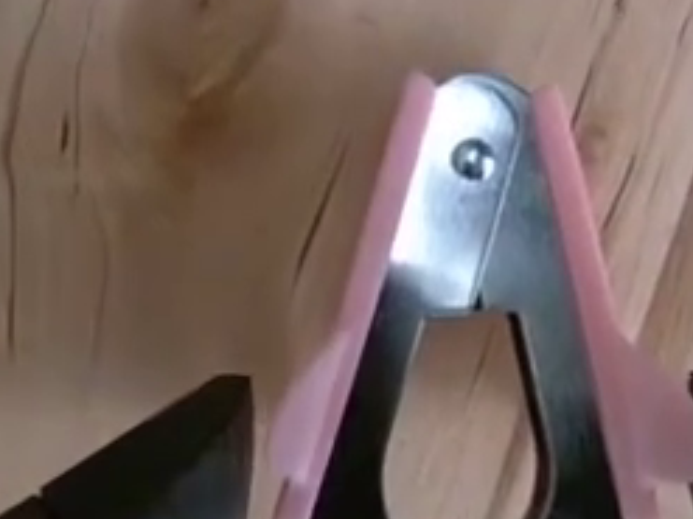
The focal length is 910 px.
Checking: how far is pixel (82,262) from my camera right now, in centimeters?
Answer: Looks like 11.4 centimeters.
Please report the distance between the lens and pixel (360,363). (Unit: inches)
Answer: I'd estimate 3.9 inches.
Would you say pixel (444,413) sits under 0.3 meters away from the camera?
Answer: yes
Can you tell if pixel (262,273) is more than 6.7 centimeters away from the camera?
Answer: yes
